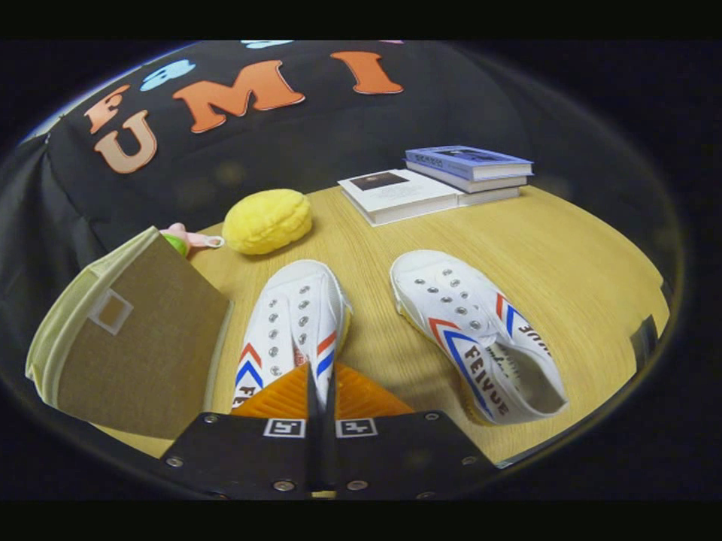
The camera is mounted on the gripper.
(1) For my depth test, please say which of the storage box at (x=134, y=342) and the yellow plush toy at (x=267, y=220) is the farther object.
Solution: The yellow plush toy is deeper.
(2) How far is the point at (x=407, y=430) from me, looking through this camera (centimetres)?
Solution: 6.5 centimetres, roughly.
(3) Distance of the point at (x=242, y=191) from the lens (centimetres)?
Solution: Its depth is about 68.5 centimetres.
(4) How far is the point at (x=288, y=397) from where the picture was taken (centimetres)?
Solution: Depth: 9.3 centimetres.
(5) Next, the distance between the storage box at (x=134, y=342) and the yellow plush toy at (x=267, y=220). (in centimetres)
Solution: Around 26.6 centimetres, point to point.
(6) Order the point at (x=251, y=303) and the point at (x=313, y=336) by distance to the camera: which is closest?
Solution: I'd say the point at (x=313, y=336).
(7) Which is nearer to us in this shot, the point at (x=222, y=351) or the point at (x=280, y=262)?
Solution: Looks like the point at (x=222, y=351).
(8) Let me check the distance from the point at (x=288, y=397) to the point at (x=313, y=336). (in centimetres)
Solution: About 5.5 centimetres.
